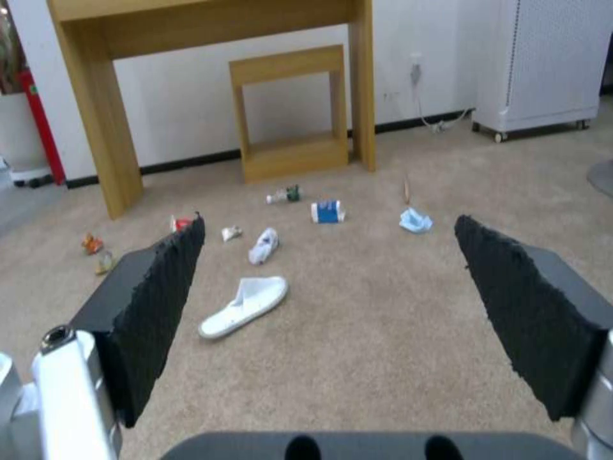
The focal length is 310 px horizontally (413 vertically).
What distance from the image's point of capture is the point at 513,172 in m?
1.38

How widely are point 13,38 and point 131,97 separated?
0.91 m

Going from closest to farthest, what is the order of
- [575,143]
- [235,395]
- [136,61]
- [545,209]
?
[235,395] < [545,209] < [575,143] < [136,61]

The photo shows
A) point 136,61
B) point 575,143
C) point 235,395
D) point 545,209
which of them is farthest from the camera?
point 136,61

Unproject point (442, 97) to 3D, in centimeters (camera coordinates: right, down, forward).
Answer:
(95.0, -69.9, 213.5)

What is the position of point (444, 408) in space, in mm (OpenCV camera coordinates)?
(259, 253, 572)

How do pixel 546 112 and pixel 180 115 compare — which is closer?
pixel 546 112

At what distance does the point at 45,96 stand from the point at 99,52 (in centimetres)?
67.4

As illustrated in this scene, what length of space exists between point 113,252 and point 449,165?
155.6 centimetres

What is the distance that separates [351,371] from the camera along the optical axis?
0.66 metres

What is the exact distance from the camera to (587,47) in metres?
1.55

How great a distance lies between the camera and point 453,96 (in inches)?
84.15

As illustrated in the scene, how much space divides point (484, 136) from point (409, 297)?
1395 mm

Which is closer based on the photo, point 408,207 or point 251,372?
point 251,372

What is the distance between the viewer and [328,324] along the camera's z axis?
2.543 ft

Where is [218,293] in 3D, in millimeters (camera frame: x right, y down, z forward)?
(-272, 146, 935)

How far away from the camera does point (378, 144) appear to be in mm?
1947

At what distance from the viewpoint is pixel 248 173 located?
1.67 m

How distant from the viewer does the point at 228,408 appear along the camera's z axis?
625mm

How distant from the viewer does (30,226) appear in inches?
61.95

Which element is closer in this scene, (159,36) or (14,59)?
(159,36)

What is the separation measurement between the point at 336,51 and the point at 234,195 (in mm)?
753

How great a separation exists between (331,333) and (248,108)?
1557mm
